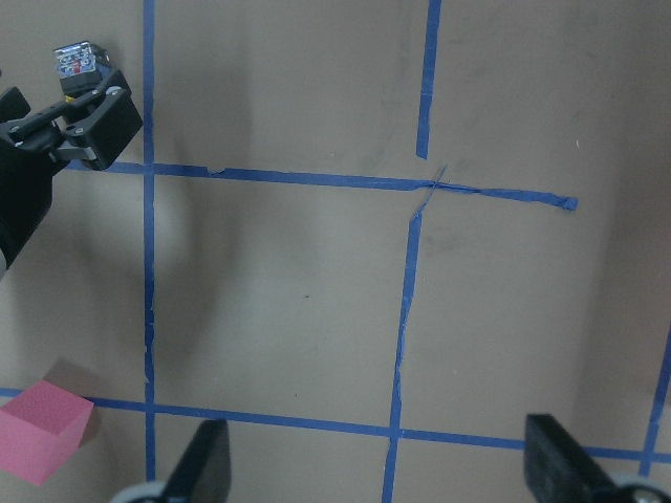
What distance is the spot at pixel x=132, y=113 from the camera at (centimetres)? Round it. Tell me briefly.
The estimated depth of the spot at pixel x=132, y=113 from the camera is 34cm.
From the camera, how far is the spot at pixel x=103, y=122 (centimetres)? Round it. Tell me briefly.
In this image, the depth of the spot at pixel x=103, y=122 is roughly 31cm.
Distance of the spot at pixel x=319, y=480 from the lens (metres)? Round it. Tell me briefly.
The spot at pixel x=319, y=480 is at a depth of 0.48m.
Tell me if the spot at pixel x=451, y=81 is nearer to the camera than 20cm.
no
